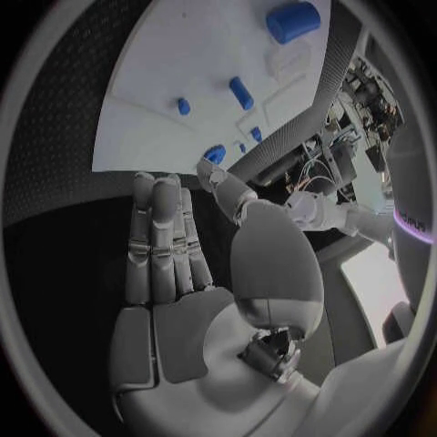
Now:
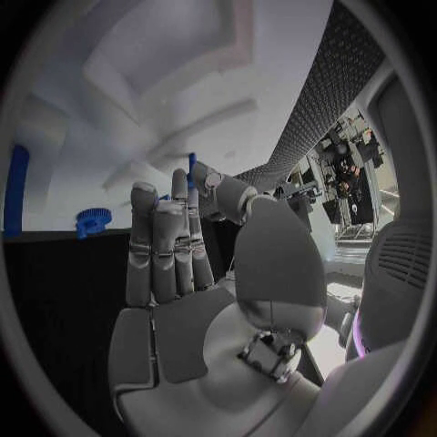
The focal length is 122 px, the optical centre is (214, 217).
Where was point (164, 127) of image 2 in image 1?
[275, 89]
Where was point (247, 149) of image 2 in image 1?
[301, 98]
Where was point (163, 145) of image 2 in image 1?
[272, 97]
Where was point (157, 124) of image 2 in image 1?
[273, 88]
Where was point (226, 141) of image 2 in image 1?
[294, 95]
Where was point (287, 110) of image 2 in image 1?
[318, 74]
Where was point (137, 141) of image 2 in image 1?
[264, 95]
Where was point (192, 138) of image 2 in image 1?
[284, 94]
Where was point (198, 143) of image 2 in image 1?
[284, 96]
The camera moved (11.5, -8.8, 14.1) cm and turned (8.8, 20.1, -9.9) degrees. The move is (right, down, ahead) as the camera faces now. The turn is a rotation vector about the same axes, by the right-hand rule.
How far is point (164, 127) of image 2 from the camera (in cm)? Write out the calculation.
Same point in image 1: (275, 89)
Lens distortion: too large to triangulate
Estimated depth ≈ 8.3 cm
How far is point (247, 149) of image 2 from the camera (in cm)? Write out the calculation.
Same point in image 1: (301, 98)
Lens distortion: too large to triangulate
Estimated depth ≈ 16.0 cm
